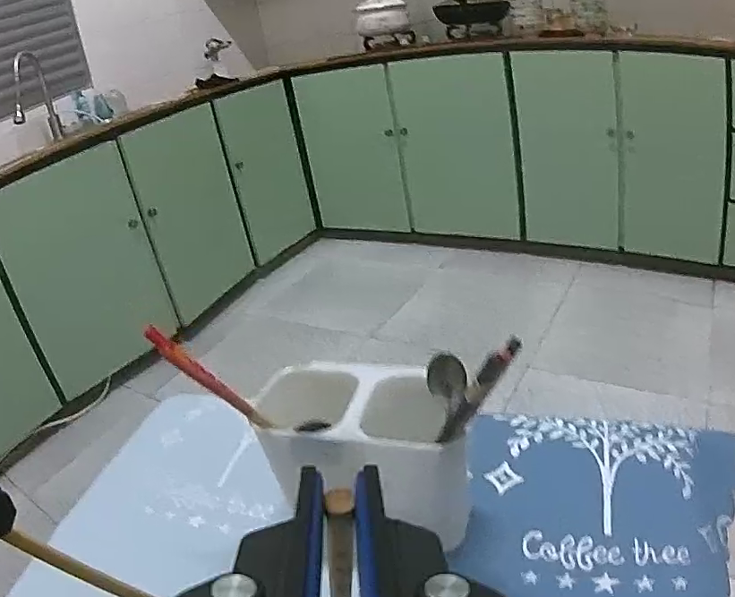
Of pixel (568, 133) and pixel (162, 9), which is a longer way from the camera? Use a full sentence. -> In this photo, of pixel (568, 133) and pixel (162, 9), the more distant one is pixel (162, 9).
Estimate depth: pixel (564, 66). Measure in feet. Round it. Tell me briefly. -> Pixel (564, 66) lies at roughly 5 feet from the camera.
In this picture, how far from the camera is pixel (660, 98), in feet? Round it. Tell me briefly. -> Pixel (660, 98) sits 5 feet from the camera.
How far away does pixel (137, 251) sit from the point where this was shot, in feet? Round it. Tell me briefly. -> The depth at pixel (137, 251) is 5 feet.
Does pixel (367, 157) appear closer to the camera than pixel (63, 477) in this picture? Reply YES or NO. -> NO
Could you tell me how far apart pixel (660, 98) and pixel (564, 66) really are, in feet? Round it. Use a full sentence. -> Measured in 3D, the distance from pixel (660, 98) to pixel (564, 66) is 1 foot.
